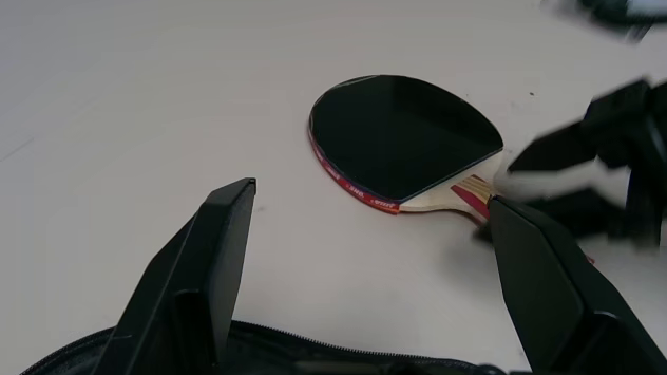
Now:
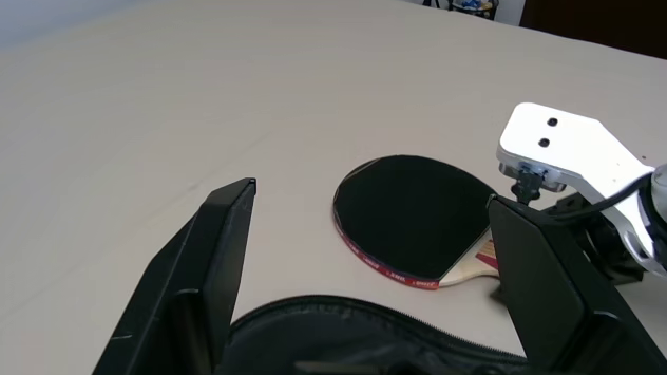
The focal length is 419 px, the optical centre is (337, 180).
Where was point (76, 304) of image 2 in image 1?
out of view
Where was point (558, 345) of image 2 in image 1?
on the gripper
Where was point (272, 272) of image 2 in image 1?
[47, 317]
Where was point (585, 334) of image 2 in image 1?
on the gripper
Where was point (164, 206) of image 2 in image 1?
out of view
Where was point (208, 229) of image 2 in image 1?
on the gripper
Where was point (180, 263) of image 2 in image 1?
on the gripper
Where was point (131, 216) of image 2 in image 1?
out of view
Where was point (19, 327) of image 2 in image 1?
out of view
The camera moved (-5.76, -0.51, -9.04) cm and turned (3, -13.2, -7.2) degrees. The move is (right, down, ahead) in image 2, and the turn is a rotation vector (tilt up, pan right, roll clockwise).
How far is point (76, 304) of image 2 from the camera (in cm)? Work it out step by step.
In image 1: out of view, so can't triangulate
Depth by eye ≈ 31.4 cm
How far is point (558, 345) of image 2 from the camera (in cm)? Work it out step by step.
In image 1: it moves with the camera, so can't triangulate
Depth by eye ≈ 8.6 cm
